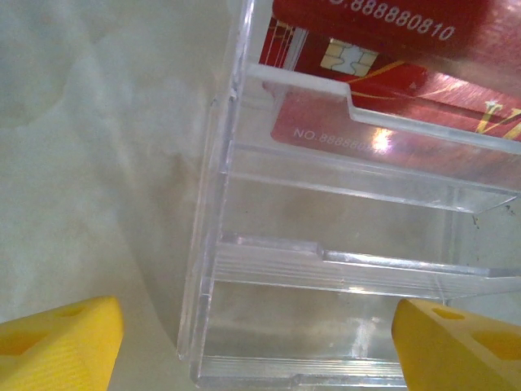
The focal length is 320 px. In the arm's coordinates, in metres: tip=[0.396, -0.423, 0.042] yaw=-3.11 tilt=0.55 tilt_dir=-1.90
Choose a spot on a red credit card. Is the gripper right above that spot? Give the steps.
Red credit card: pixel (466, 40)
Going straight down, the gripper lands at: (244, 295)
Gap right in the image ≈ 0.031 m
Gap up in the image ≈ 0.062 m
Image right, in the arm's axes = (cos(yaw), sin(yaw)) = (cos(-3.11), sin(-3.11)) = (-1.000, -0.032)
Image up, in the arm's axes = (-sin(yaw), cos(yaw)) = (0.032, -1.000)
Move = gap right · image right + gap up · image up = 0.031 · (-1.000, -0.032) + 0.062 · (0.032, -1.000) = (-0.029, -0.063) m
Goal = tip + move = (0.396, -0.423) + (-0.029, -0.063) = (0.367, -0.486) m
Distance to move = √((-0.029)² + (-0.063)²) = 0.069 m
Lined up (within 0.02 m)? 0.069 ≥ 0.02, so no
